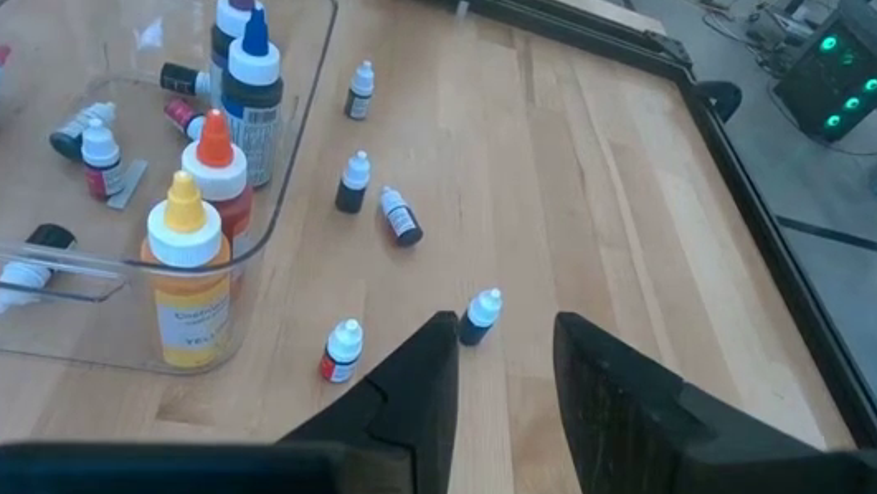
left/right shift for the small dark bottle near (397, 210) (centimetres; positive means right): -5.1
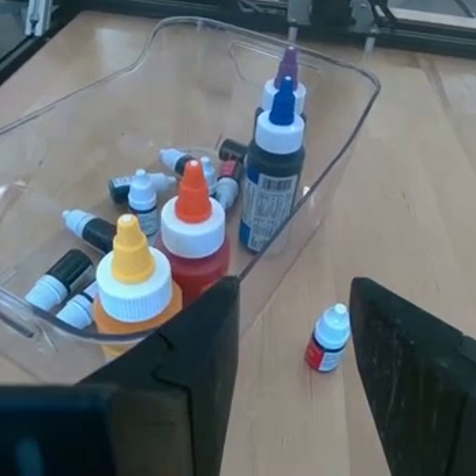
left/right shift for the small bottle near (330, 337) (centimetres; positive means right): 2.7
